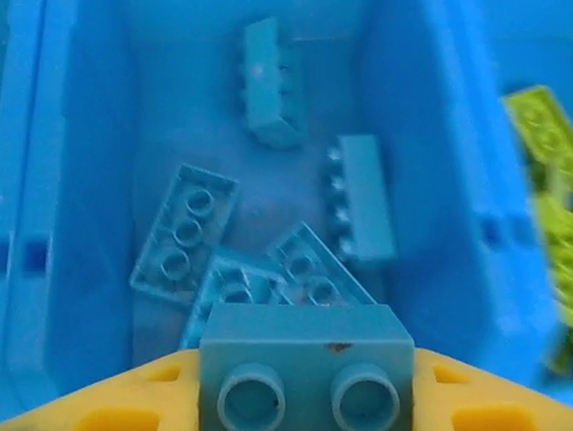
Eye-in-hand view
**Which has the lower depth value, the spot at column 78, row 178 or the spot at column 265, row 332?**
The spot at column 265, row 332

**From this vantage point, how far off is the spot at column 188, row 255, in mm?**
Roughly 250 mm

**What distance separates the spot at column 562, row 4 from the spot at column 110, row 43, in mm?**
Roughly 258 mm

